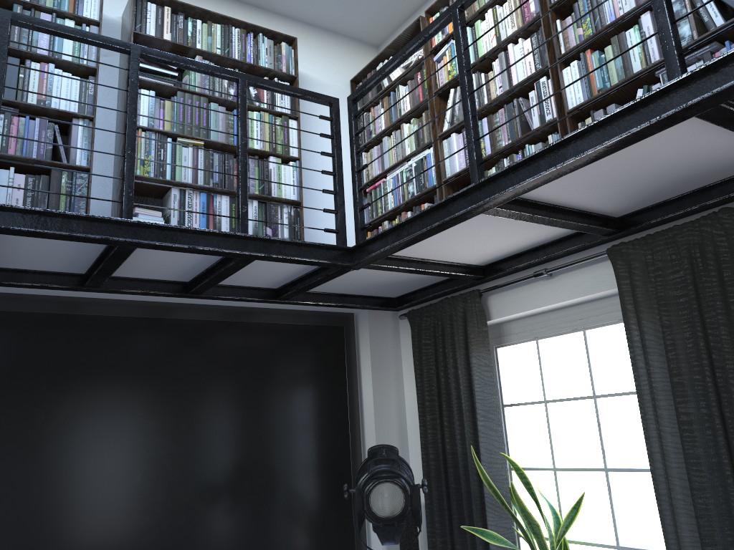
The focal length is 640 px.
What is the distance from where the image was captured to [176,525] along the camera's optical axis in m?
3.35

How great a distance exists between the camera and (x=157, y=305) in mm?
3601

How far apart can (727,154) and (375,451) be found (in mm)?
2054

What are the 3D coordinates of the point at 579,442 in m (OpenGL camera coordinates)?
(1.07, -0.98, -3.20)

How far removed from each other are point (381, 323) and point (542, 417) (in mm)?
1276

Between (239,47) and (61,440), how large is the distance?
245 centimetres

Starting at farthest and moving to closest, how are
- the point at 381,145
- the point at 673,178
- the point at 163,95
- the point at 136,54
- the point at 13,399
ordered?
the point at 381,145 > the point at 163,95 > the point at 13,399 > the point at 136,54 > the point at 673,178

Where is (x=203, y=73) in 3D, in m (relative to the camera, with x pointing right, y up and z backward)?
(-0.77, 0.83, -3.00)

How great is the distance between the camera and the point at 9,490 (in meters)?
2.99

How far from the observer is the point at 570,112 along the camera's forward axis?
293cm

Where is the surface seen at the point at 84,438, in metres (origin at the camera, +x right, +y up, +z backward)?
(-1.43, -0.96, -3.22)

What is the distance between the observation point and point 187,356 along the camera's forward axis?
362 cm

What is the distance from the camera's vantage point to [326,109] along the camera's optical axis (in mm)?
4515

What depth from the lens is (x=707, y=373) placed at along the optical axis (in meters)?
2.43

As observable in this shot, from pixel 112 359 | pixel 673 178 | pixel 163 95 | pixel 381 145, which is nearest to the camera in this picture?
pixel 673 178

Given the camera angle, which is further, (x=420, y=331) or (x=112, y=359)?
(x=420, y=331)

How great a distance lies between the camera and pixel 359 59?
15.8 ft

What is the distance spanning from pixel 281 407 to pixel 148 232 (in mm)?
1637

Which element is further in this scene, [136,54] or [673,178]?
[136,54]

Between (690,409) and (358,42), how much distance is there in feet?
11.5

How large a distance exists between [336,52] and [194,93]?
1427mm

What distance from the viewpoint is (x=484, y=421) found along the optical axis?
342cm
